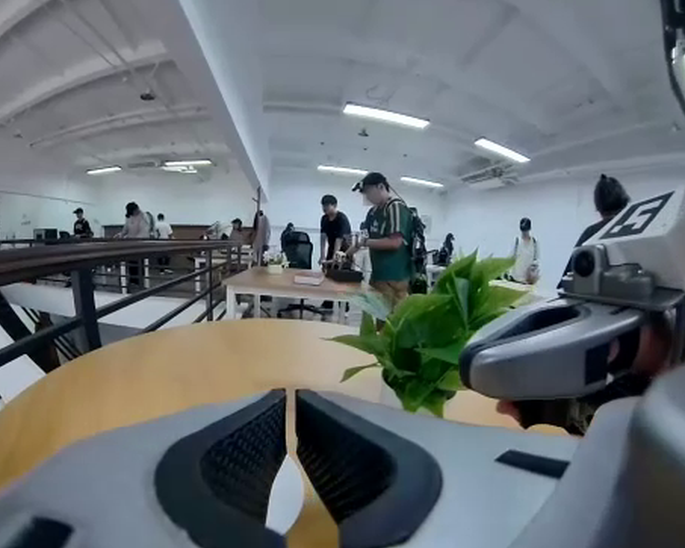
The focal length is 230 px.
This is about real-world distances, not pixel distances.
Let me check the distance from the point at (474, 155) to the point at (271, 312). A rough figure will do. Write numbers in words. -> five hundred eighty-three centimetres
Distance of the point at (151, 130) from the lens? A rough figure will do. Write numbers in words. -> three hundred forty-three centimetres
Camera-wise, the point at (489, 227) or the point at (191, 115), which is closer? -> the point at (191, 115)
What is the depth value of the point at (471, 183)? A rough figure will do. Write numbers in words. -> five hundred seventy-seven centimetres
